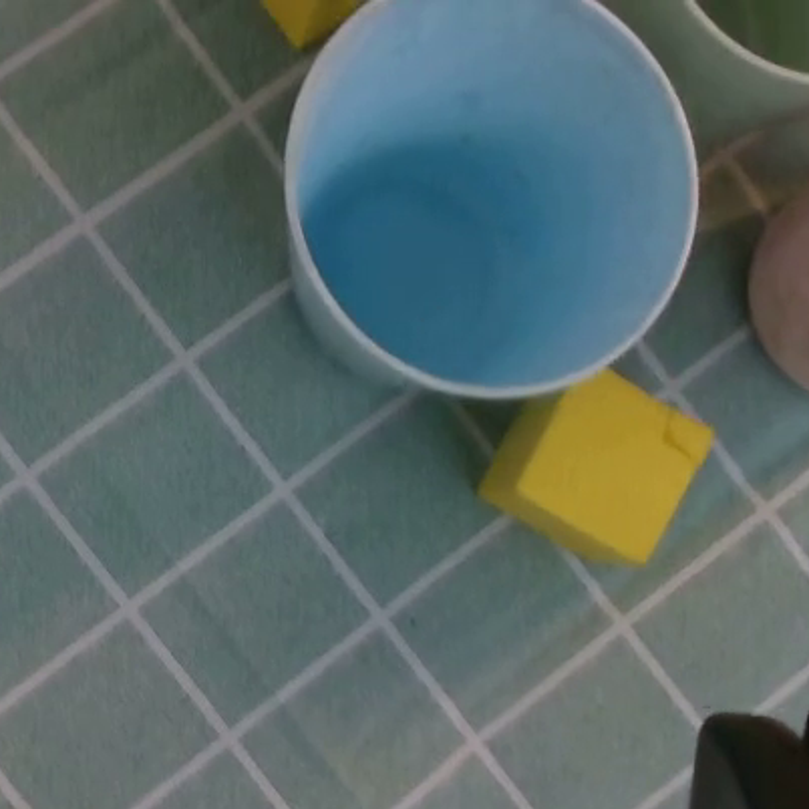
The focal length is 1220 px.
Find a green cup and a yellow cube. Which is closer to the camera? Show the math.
Green cup: at (747, 61), depth ≈ 23.1 cm
Yellow cube: at (598, 461), depth ≈ 27.5 cm
Depths: 23.1 < 27.5
Closer to the camera: green cup
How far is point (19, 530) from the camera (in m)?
0.29
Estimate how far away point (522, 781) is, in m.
0.31
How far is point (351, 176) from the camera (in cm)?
29.0
